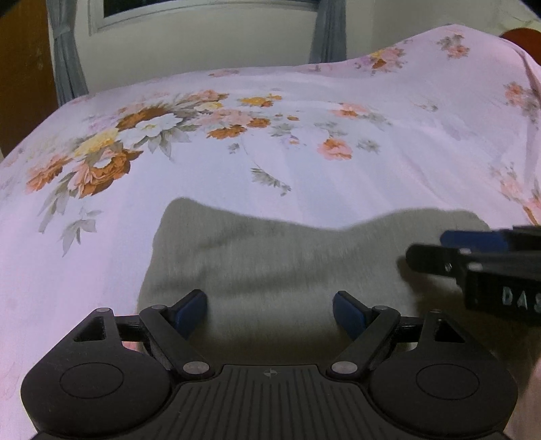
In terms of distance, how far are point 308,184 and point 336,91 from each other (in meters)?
0.49

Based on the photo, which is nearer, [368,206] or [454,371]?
[454,371]

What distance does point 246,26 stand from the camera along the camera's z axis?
1284 mm

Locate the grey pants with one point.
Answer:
(277,257)

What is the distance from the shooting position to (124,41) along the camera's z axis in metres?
1.10

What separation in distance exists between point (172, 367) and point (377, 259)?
15.1cm

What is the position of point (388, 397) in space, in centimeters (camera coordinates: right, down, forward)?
(2.8, 3.9, 4.7)

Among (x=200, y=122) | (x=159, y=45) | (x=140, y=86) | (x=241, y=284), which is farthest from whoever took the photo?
(x=159, y=45)

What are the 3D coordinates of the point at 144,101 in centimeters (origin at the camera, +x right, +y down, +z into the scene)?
(-36.0, -37.9, 58.2)

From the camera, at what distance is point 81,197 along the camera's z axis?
27.5 cm

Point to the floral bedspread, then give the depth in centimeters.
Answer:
(270,142), 36.3 centimeters

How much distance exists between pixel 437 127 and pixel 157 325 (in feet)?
2.16

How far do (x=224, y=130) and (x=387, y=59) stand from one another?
2.349ft

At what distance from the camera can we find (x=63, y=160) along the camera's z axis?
35.2 cm

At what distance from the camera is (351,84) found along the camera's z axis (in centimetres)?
68.6

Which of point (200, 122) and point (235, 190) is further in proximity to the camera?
point (200, 122)

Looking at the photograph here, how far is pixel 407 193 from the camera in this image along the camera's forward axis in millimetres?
293

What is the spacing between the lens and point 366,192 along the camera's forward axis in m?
0.29

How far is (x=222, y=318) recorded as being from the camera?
0.14 meters
